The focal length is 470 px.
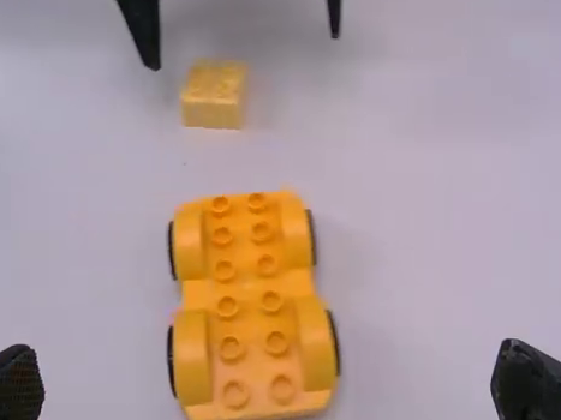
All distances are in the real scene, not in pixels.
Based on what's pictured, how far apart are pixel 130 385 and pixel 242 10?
265mm

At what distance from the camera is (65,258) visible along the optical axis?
0.707 feet

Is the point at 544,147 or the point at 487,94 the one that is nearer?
the point at 544,147

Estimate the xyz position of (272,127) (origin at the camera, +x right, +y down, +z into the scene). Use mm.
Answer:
(-5, -47, 268)

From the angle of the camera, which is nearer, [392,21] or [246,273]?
[246,273]

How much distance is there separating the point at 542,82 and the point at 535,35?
51 millimetres

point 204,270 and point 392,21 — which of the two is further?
point 392,21

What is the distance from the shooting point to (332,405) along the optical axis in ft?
0.60

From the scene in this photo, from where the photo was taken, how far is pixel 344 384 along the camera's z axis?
0.19m

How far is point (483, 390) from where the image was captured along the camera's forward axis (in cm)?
18.8

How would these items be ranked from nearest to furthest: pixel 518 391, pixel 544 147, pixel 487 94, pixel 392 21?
pixel 518 391 → pixel 544 147 → pixel 487 94 → pixel 392 21

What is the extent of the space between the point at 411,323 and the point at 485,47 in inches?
8.27

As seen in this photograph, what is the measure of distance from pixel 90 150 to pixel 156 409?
144 mm

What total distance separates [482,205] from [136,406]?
0.18 meters

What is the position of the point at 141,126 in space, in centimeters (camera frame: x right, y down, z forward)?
(-8.0, -4.8, 26.6)

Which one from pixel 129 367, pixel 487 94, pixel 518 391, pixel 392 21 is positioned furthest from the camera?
pixel 392 21

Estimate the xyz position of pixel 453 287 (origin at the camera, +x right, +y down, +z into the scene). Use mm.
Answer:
(77, 34, 213)

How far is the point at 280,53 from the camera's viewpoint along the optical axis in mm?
307

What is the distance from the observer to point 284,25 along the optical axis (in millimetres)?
325

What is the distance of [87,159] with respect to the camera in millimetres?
251

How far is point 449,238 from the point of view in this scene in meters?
0.23

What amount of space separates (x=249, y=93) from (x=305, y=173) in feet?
0.23

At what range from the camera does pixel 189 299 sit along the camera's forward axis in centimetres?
18.5
